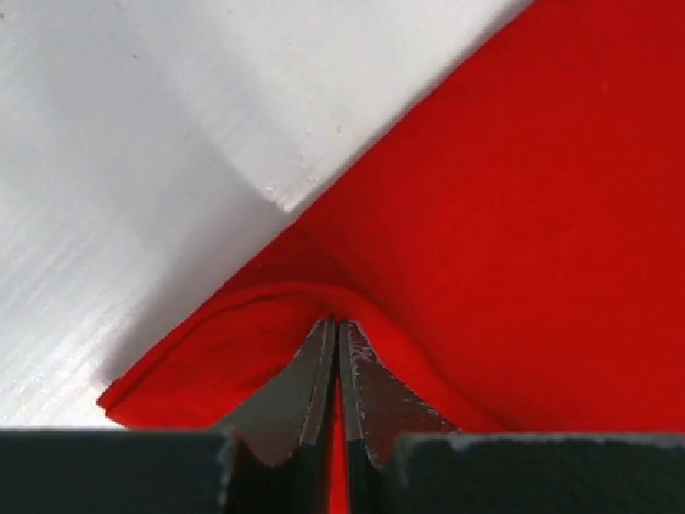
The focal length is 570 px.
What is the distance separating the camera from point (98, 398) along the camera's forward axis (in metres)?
0.187

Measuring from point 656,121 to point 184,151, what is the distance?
0.589 ft

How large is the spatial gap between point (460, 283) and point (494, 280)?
0.051 ft

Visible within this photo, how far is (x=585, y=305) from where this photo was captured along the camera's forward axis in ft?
0.771

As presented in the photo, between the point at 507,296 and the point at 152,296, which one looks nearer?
the point at 152,296

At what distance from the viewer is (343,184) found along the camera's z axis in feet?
0.623

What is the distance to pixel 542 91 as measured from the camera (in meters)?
0.200

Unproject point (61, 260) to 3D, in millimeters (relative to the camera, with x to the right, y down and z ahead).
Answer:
(-87, 1, 170)

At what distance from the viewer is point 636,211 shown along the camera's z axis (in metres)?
0.230

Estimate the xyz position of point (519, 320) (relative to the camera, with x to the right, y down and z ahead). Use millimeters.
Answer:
(71, 26, 227)

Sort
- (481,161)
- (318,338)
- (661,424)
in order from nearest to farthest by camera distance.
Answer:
1. (318,338)
2. (481,161)
3. (661,424)

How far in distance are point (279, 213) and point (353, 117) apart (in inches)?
1.57

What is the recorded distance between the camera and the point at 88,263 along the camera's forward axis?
173mm

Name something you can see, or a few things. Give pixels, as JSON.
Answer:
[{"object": "pinched cloth", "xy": [297, 323]}]

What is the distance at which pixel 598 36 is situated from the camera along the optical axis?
200 millimetres

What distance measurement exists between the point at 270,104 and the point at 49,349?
0.106 m

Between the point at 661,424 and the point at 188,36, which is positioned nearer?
the point at 188,36

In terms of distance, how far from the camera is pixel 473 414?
230 millimetres
